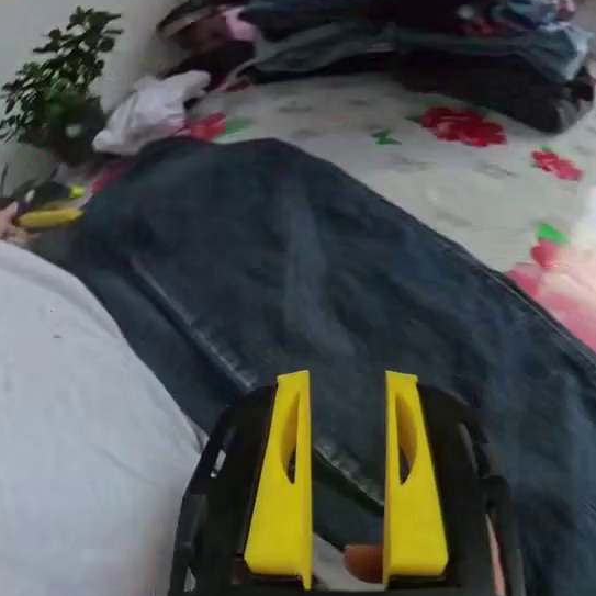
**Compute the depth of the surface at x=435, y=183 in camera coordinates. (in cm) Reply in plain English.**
Measured from the camera, the surface at x=435, y=183 is 43.0 cm away.

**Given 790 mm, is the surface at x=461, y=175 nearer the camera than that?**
Yes

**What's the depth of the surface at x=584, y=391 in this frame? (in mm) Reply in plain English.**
The range from the camera to the surface at x=584, y=391 is 217 mm.

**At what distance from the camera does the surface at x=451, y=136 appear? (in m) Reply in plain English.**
The z-distance from the camera to the surface at x=451, y=136 is 0.499 m.

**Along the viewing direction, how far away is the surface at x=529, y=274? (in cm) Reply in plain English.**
The distance between the lens and the surface at x=529, y=274 is 31.1 cm.

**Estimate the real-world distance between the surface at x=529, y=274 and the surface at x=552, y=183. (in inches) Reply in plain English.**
The surface at x=552, y=183 lies at a distance from the surface at x=529, y=274 of about 8.9 in.

